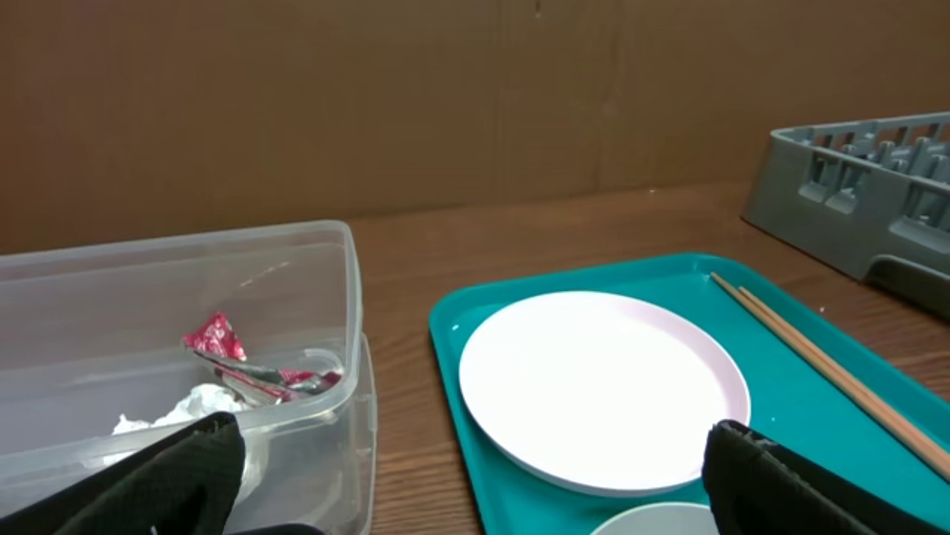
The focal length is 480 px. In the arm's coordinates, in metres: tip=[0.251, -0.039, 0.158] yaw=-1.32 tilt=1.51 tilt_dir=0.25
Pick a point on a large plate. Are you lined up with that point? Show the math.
Large plate: pixel (603, 388)
Going straight down, the gripper lands: below the image
Error right in the image ≈ 0.088 m
Error up in the image ≈ 0.183 m
Image right, in the arm's axes = (cos(yaw), sin(yaw)) = (cos(-1.32), sin(-1.32)) = (0.248, -0.969)
Image up, in the arm's axes = (-sin(yaw), cos(yaw)) = (0.969, 0.248)
Move = error right × image right + error up × image up = 0.088 × (0.248, -0.969) + 0.183 × (0.969, 0.248) = (0.199, -0.040) m
New position = tip + move = (0.251, -0.039) + (0.199, -0.040) = (0.450, -0.079) m
Distance to move = √(0.199² + (-0.040)²) = 0.203 m
Lined up (within 0.02 m)? 0.203 ≥ 0.02, so no
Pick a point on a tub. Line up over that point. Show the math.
Tub: pixel (321, 342)
Going straight down, the gripper lands: below the image
Error right in the image ≈ -0.120 m
Error up in the image ≈ 0.231 m
Image right, in the arm's axes = (cos(yaw), sin(yaw)) = (cos(-1.32), sin(-1.32)) = (0.248, -0.969)
Image up, in the arm's axes = (-sin(yaw), cos(yaw)) = (0.969, 0.248)
Move = error right × image right + error up × image up = -0.120 × (0.248, -0.969) + 0.231 × (0.969, 0.248) = (0.194, 0.174) m
New position = tip + move = (0.251, -0.039) + (0.194, 0.174) = (0.445, 0.135) m
Distance to move = √(0.194² + 0.174²) = 0.261 m
Lined up before moving (within 0.02 m)? 0.261 ≥ 0.02, so no
